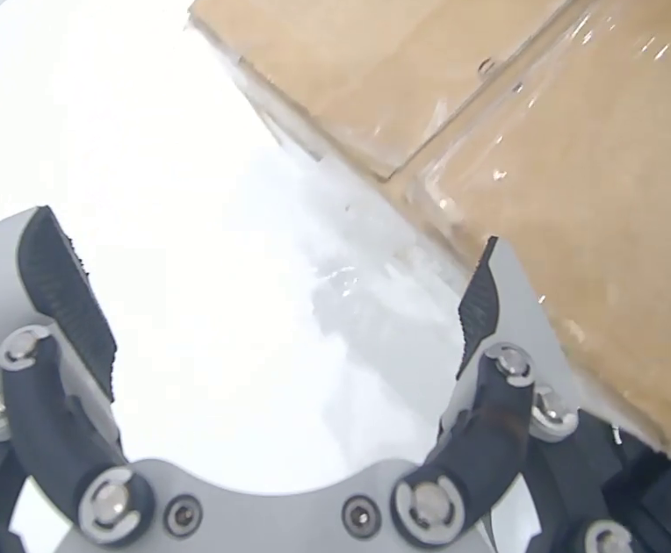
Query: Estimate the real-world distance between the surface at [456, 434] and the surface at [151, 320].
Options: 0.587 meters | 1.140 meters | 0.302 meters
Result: 0.302 meters
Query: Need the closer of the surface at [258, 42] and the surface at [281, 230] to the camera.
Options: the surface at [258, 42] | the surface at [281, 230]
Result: the surface at [258, 42]
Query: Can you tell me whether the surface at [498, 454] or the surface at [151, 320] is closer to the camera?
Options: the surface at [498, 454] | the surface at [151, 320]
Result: the surface at [498, 454]
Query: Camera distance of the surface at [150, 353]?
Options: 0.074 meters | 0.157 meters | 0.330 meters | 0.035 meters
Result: 0.330 meters
